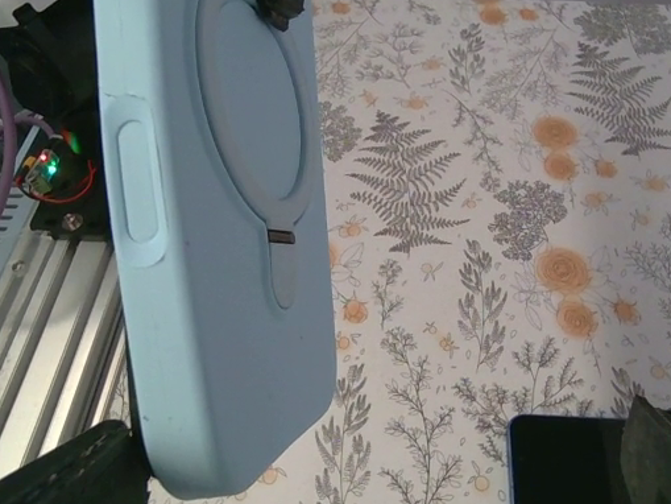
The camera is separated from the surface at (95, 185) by 47.8 cm.
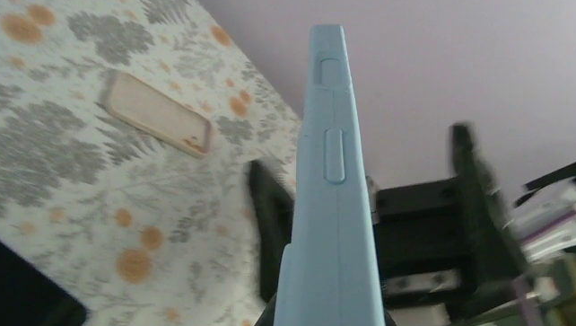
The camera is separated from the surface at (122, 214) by 45.1 cm.
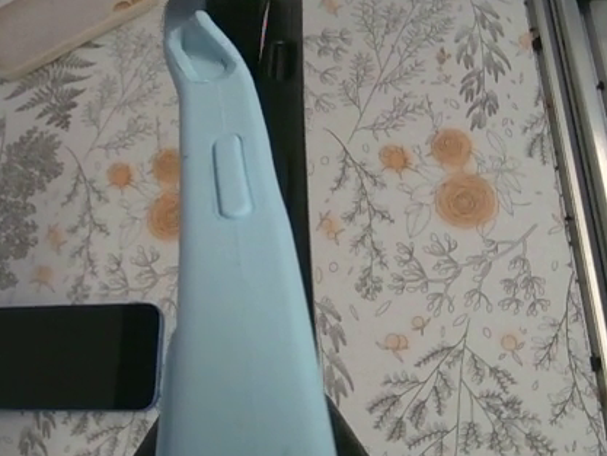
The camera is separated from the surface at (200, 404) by 6.2 cm.
